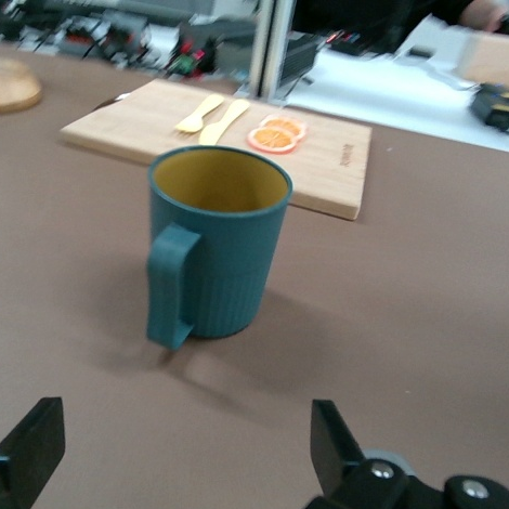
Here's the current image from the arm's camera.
real length of the cup? Report lengths in inches. Just the number.
4.8
